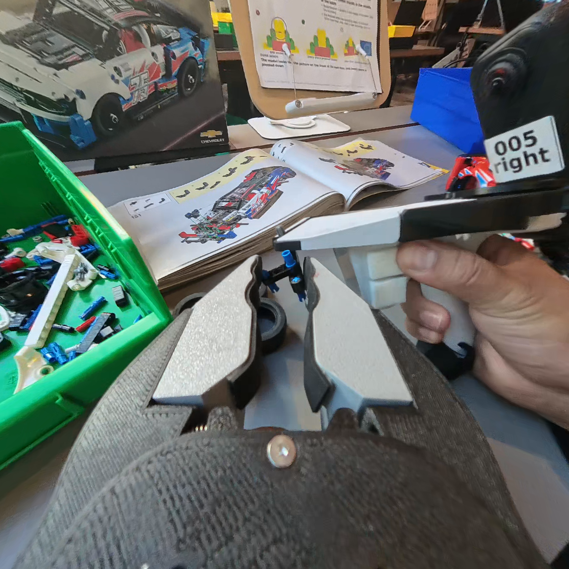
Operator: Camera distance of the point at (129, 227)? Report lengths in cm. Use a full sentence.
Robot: The range from the camera to the point at (129, 227) is 29.2 cm.
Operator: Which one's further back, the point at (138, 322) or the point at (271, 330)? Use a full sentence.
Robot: In this photo, of the point at (138, 322) and the point at (271, 330), the more distant one is the point at (271, 330).
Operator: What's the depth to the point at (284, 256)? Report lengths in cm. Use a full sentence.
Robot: The range from the camera to the point at (284, 256) is 13.5 cm.
